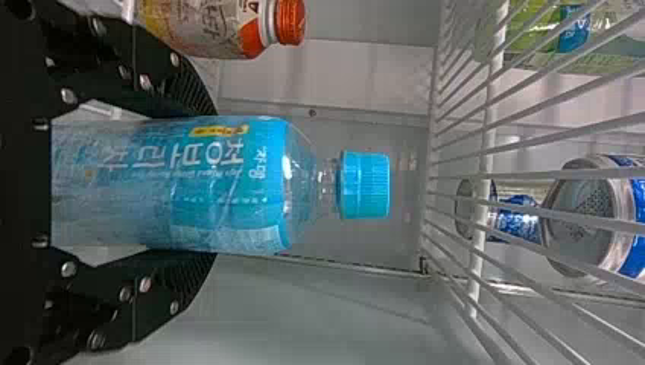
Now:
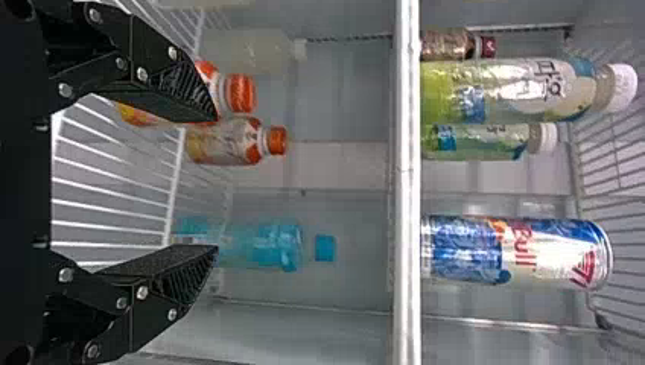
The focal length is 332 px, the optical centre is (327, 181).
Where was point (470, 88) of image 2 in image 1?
out of view
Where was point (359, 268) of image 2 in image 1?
hidden
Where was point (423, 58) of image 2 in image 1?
out of view
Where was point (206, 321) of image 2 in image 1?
hidden
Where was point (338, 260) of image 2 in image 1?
hidden
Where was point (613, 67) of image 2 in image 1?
out of view
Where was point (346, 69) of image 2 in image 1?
out of view
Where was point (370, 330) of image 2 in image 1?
[416, 309]
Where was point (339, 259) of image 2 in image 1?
hidden
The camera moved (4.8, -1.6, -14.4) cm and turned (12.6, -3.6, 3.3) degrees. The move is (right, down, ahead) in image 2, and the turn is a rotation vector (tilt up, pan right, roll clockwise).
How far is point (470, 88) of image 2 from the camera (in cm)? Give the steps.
Same point in image 1: out of view, so can't triangulate
Depth by eye ~ 27.1 cm
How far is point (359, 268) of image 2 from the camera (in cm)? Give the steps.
Same point in image 1: hidden, so can't triangulate
Depth by eye ~ 53.3 cm
